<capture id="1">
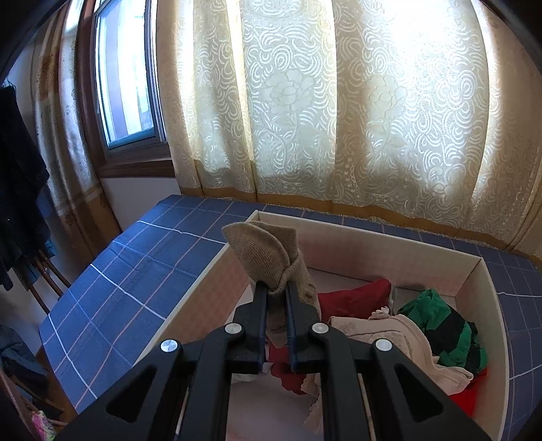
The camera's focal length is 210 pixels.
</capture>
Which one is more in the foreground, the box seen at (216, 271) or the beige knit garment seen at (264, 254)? the beige knit garment
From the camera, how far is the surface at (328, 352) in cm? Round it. 6 cm
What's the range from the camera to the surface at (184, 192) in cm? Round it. 58 cm
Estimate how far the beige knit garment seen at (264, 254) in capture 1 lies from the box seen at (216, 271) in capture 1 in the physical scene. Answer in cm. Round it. 13 cm
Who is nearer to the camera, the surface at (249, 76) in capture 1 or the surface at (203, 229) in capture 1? the surface at (249, 76) in capture 1
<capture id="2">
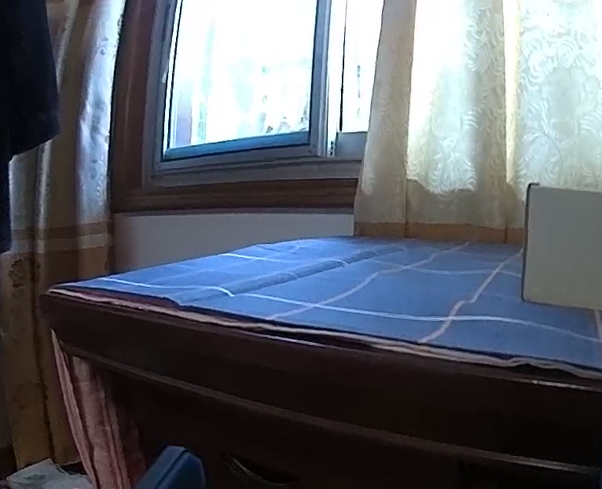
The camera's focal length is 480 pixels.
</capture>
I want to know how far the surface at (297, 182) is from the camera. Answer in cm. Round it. 96 cm
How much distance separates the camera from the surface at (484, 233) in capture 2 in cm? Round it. 74 cm
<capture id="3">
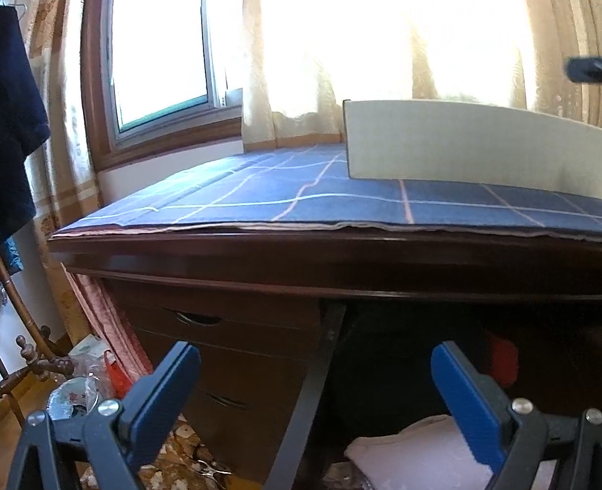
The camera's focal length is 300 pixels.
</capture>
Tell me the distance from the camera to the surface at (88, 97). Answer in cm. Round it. 91 cm
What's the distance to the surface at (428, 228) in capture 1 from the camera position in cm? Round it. 36 cm
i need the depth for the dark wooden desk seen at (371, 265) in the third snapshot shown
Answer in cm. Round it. 18 cm
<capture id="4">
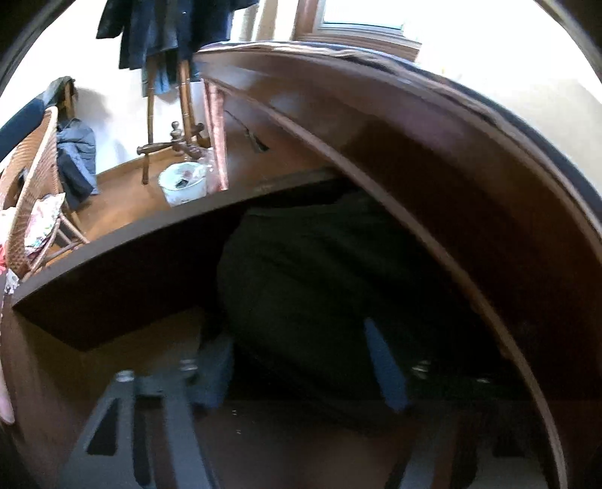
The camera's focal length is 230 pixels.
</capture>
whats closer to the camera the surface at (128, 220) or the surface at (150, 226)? the surface at (150, 226)
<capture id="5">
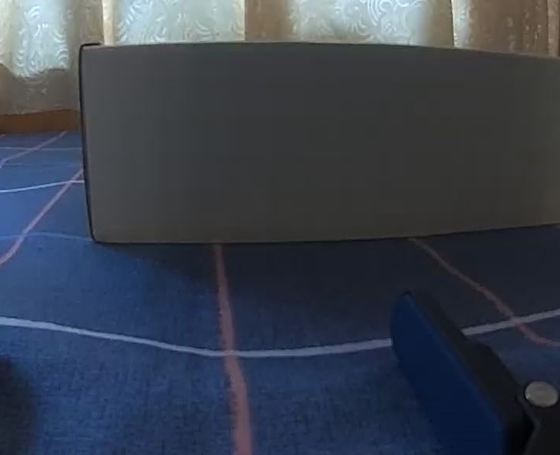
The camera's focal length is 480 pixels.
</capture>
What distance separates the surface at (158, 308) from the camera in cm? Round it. 14 cm
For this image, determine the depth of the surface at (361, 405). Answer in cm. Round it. 10 cm
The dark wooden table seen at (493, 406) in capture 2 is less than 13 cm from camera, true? no
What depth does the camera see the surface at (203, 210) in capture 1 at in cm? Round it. 49 cm
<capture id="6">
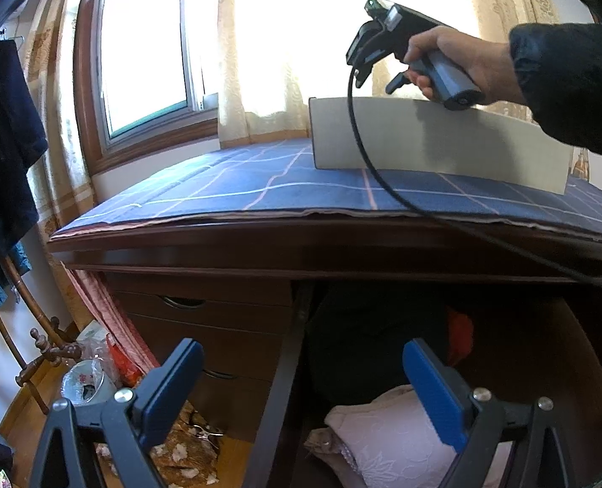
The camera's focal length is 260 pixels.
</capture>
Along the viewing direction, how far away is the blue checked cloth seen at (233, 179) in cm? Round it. 28 cm
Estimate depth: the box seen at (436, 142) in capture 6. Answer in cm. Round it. 24 cm
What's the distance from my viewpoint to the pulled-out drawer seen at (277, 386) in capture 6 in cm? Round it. 13 cm
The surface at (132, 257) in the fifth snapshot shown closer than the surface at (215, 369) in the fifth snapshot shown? no
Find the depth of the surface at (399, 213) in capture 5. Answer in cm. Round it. 21 cm
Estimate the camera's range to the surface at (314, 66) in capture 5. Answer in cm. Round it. 18 cm
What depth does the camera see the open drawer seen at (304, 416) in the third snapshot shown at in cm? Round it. 14 cm
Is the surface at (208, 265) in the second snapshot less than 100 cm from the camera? yes
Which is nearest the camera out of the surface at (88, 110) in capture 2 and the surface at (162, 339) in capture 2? the surface at (162, 339) in capture 2
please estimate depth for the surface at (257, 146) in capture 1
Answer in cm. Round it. 40 cm
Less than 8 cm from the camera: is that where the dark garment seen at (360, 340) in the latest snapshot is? no
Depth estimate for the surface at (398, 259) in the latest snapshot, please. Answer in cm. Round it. 17 cm
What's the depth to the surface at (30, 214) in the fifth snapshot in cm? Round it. 23 cm
